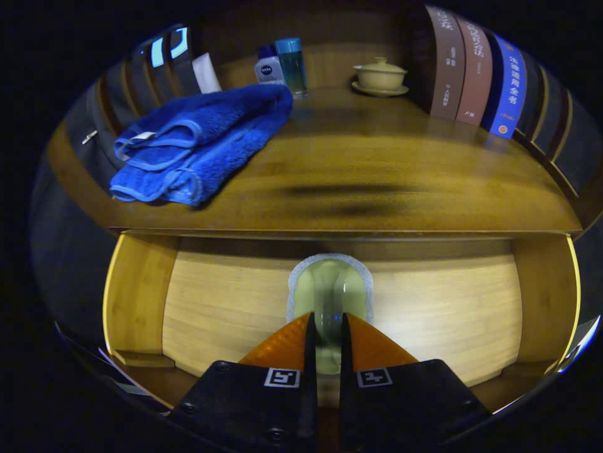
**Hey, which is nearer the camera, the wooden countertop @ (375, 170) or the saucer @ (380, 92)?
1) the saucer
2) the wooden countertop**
2

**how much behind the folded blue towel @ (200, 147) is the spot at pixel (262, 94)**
0.021 meters

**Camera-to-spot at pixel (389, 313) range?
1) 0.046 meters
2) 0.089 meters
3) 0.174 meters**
3

